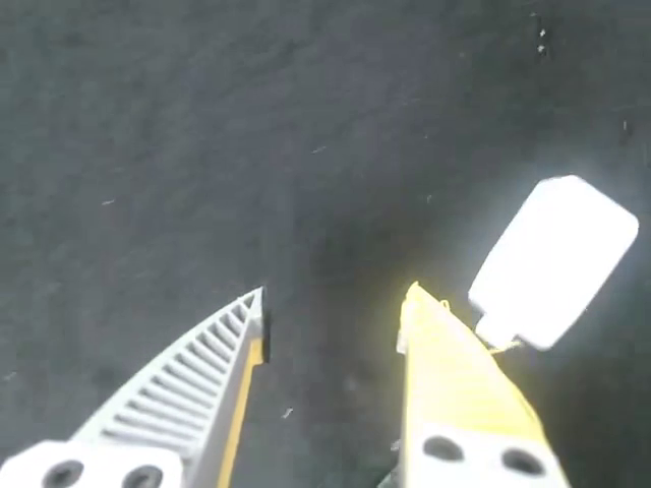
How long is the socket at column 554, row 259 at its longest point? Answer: 6.3 centimetres
